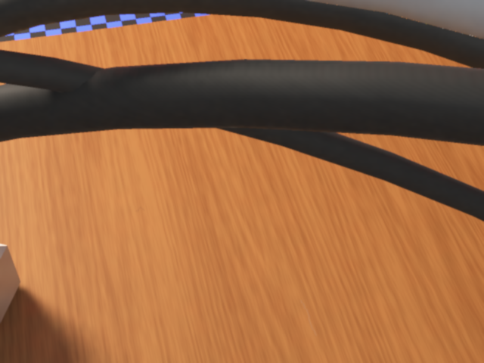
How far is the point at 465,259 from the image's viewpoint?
379mm

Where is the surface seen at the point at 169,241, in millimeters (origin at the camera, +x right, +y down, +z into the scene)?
(-38, 31, 377)

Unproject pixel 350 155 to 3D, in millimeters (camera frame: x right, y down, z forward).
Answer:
(21, -5, 143)

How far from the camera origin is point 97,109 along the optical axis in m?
0.129

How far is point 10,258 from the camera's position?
0.337 meters

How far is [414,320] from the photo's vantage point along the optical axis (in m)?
0.355

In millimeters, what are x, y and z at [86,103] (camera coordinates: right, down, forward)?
(-28, -14, 130)

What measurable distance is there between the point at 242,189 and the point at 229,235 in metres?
0.032

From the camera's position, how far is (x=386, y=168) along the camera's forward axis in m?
0.145

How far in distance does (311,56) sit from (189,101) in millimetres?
363

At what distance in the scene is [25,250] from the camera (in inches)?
14.55

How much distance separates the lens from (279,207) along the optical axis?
395mm

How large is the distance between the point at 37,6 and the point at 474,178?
0.935 ft

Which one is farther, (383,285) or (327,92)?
(383,285)

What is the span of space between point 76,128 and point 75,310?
23.2 cm

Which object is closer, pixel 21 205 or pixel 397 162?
pixel 397 162

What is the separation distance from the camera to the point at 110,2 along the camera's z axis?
20.5 centimetres

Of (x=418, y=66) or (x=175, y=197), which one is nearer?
(x=418, y=66)

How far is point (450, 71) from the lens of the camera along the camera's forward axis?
0.107 m

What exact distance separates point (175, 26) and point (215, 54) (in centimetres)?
3.8

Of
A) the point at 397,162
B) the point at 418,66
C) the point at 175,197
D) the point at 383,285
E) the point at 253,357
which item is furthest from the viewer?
the point at 175,197

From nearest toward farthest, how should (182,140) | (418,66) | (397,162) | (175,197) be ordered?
(418,66)
(397,162)
(175,197)
(182,140)
